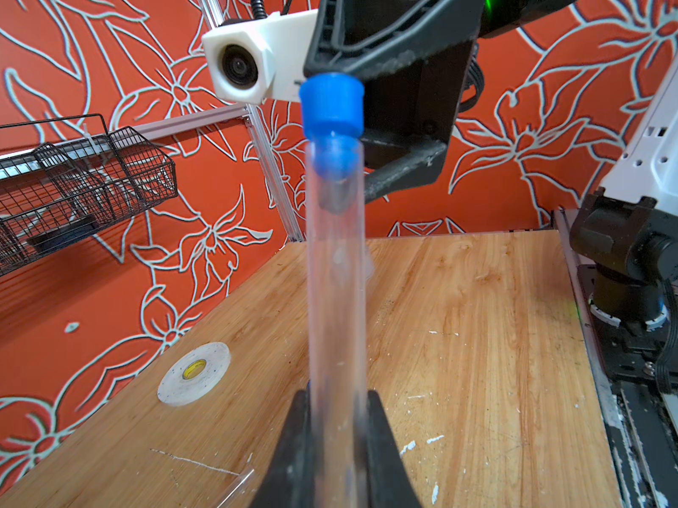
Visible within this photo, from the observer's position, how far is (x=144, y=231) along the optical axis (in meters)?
0.617

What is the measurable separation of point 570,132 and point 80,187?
930 mm

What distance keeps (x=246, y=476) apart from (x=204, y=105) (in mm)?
756

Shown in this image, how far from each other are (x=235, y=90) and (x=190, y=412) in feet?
1.504

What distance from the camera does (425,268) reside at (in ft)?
1.886

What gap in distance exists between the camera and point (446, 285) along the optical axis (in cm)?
51.1

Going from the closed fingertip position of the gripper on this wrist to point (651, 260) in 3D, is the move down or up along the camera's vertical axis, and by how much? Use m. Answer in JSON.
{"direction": "up", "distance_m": 0.042}

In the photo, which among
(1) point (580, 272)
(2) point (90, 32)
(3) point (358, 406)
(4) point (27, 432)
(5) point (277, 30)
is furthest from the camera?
(2) point (90, 32)

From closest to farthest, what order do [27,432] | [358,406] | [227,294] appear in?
[358,406] < [27,432] < [227,294]

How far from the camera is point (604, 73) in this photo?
48.4 centimetres

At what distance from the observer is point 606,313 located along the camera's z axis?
0.350 meters

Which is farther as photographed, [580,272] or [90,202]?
[90,202]

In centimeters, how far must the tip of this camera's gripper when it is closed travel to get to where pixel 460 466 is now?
26.0

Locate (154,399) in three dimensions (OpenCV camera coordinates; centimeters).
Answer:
(-31.3, 23.2, 49.7)

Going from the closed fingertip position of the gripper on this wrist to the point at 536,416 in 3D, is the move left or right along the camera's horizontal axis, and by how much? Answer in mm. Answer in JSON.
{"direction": "right", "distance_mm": 201}

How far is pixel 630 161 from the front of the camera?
29.2 cm

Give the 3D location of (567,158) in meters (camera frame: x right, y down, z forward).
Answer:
(0.467, -0.184, 0.567)

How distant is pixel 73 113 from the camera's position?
51.6 centimetres

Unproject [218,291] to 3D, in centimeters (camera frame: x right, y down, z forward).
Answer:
(-31.9, 9.2, 76.9)

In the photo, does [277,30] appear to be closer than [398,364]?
Yes

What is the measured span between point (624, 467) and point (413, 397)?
187 millimetres

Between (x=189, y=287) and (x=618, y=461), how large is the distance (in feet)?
2.501

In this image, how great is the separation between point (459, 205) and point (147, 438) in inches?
29.35

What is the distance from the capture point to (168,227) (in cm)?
65.9

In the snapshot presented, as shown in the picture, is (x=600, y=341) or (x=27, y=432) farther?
(x=27, y=432)

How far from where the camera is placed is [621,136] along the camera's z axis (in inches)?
20.22

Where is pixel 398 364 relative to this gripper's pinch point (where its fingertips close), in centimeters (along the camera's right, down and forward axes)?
(8.1, 9.6, 30.4)
